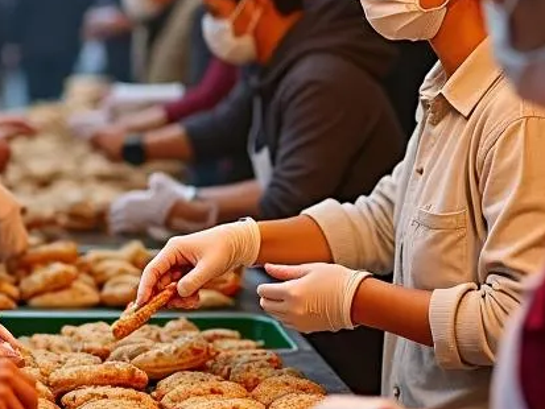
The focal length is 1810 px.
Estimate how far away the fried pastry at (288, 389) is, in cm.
405.5
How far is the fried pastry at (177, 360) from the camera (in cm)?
442.2
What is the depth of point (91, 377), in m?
4.211
